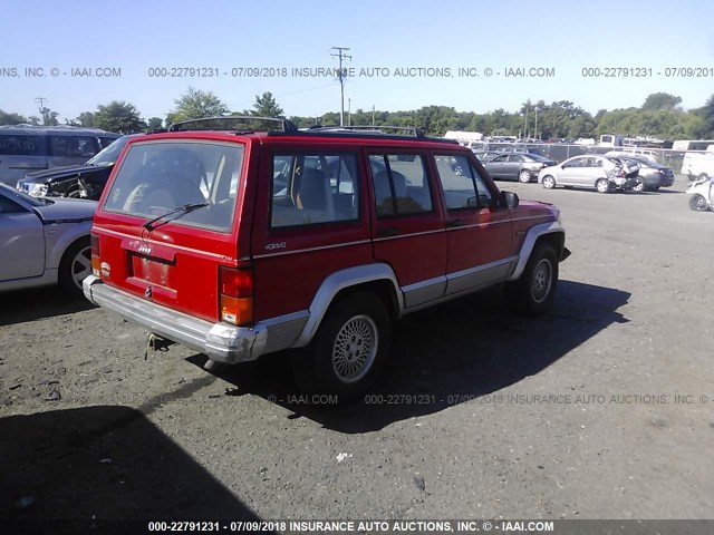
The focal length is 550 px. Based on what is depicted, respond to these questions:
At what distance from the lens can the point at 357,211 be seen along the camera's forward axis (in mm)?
3973

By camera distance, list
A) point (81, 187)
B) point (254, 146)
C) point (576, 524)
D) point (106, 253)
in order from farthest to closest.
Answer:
point (81, 187)
point (106, 253)
point (254, 146)
point (576, 524)

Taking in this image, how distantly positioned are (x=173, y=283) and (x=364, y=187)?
151 centimetres

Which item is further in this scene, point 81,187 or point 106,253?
point 81,187

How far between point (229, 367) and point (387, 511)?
220 cm

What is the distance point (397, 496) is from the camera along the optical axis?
305 centimetres

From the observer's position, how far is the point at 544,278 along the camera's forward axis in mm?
6203

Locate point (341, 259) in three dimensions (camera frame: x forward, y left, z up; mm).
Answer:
(3787, 104, 58)

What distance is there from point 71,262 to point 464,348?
4.47 m

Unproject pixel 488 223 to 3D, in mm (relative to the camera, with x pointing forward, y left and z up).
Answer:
(5152, -1237, 416)

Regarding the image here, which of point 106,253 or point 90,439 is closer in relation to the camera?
point 90,439

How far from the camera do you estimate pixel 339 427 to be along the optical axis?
379 centimetres

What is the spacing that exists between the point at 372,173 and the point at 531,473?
91.3 inches

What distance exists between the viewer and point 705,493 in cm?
312

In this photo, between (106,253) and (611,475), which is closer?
(611,475)

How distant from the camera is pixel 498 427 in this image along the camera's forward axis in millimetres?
3807

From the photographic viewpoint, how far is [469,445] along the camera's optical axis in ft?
11.8

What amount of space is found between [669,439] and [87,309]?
5.71 m

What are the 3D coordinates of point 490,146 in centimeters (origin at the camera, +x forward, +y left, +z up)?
(4106, -1003, 910)

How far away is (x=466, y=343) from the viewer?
535cm

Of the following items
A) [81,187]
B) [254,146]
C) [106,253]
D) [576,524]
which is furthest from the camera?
[81,187]

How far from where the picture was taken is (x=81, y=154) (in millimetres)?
13641

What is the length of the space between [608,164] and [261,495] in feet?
74.1
